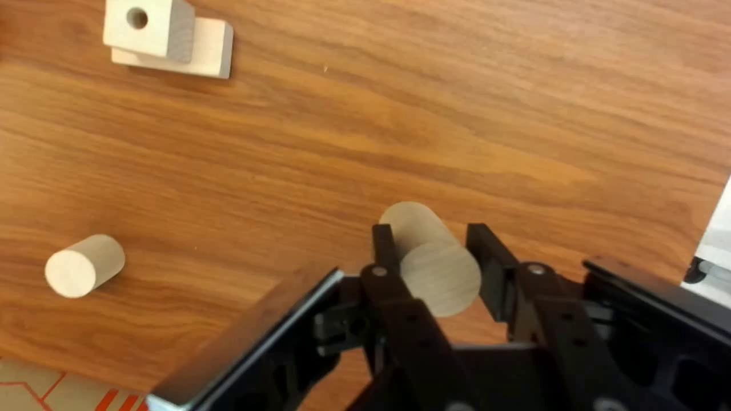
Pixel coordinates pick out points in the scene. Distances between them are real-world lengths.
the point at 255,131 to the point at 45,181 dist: 14.0 cm
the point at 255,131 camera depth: 25.3 cm
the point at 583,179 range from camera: 25.5 cm
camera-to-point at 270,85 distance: 24.7 cm
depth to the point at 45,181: 26.6 cm
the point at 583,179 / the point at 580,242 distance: 4.0 cm
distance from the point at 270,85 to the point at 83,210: 14.7 cm
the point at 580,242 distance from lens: 26.3 cm
